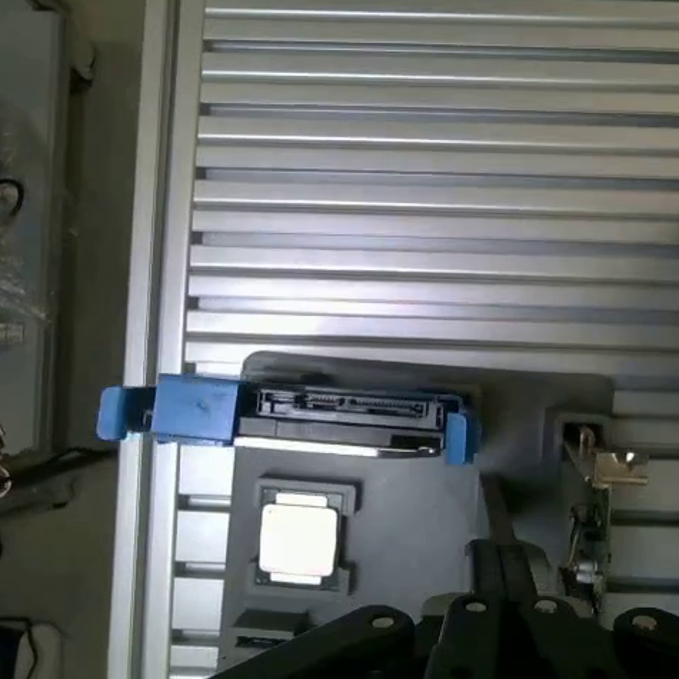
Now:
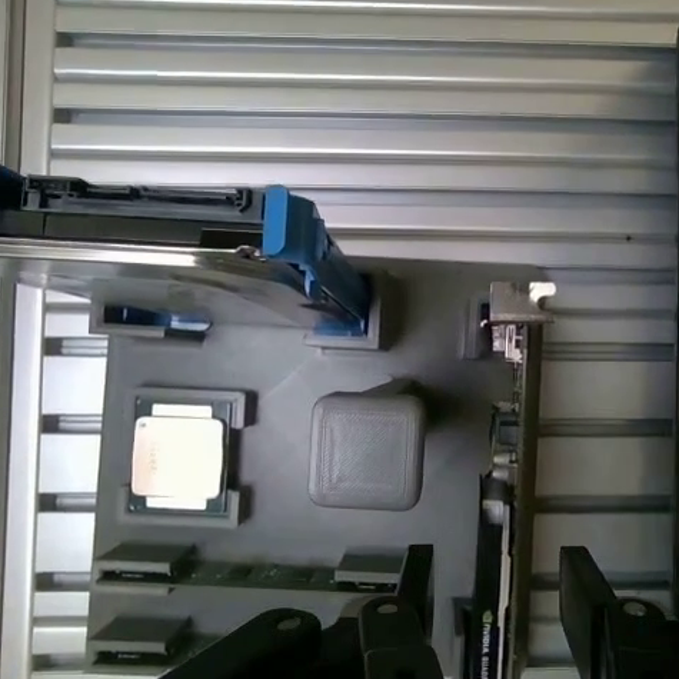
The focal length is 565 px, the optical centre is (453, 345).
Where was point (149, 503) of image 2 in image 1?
[273, 578]
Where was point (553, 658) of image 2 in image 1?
out of view
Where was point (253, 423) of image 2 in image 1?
[359, 510]
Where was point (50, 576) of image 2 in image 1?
[181, 631]
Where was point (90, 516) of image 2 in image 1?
[219, 583]
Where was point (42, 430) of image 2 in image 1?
[178, 508]
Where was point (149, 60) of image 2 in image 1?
[272, 190]
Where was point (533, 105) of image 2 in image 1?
[605, 232]
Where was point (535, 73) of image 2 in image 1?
[606, 204]
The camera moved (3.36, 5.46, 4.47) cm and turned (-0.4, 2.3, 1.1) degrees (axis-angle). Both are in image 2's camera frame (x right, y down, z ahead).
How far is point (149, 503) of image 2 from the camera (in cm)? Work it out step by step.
In image 1: (273, 578)
Lens distortion: small
Without the rotation = (273, 578) rotated by (0.4, -2.3, -1.1) degrees = (253, 580)
Parallax in x = 253 - 149 = 104 px
Pixels from centre = 253 - 453 = -200 px
Depth = (focal length * move right - pixels from centre * move ahead) / parallax = (565 * 3.36 - (-200) * 4.47) / 104 = (1898.4 - (-894)) / 104 = 2792.4 / 104 = 26.9 cm
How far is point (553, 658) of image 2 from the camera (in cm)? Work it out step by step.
In image 1: out of view, so can't triangulate
Depth ~ 28.4 cm
